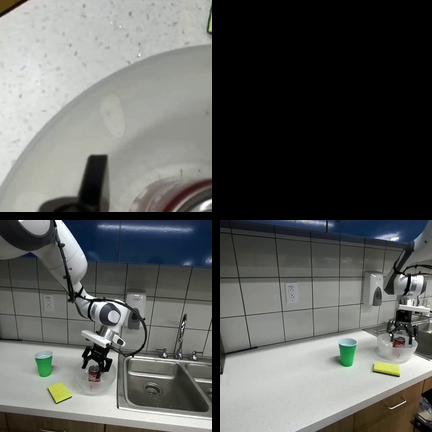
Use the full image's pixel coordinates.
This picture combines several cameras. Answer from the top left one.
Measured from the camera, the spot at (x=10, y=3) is 114.3 cm away.
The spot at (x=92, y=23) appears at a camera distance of 26.2 cm.
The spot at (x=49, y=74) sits 25.4 cm from the camera.
